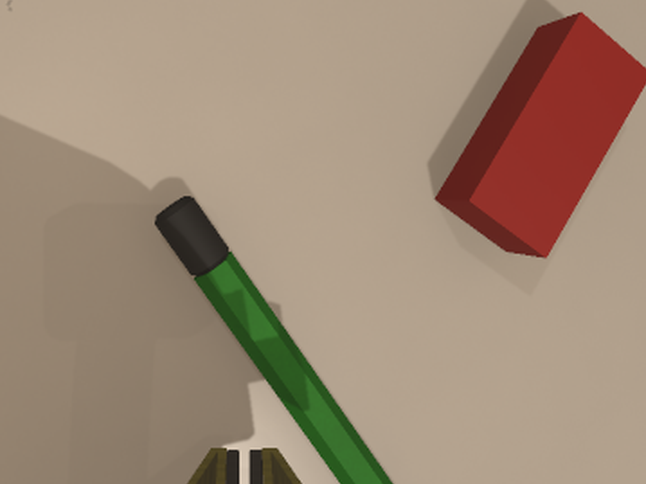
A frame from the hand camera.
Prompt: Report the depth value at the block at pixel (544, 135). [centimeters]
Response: 13.6 cm

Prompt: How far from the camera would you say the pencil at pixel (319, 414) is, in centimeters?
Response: 12.8 cm

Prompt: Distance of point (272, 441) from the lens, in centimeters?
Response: 13.5 cm

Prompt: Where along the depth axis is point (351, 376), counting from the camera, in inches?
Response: 5.5 in

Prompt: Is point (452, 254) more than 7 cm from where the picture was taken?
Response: Yes

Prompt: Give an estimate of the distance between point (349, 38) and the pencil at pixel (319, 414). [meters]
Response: 0.078 m

